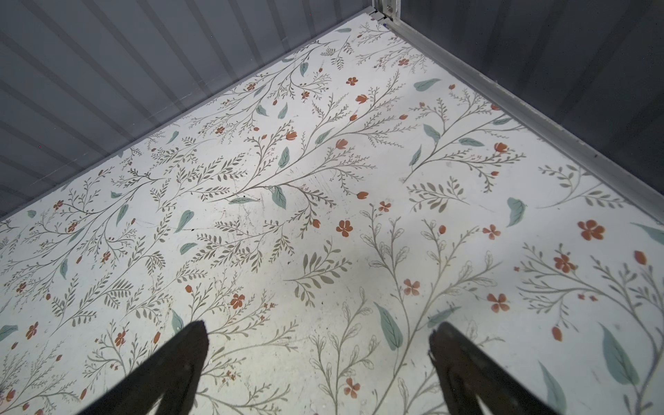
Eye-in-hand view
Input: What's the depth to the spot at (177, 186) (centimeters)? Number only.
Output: 33.0
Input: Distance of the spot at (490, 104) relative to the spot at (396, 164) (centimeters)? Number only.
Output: 12.3
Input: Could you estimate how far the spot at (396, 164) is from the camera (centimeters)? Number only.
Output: 25.6
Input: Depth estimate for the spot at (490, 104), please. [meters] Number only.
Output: 0.259
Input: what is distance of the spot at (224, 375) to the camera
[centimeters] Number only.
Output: 20.6
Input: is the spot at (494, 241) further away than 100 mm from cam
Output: yes
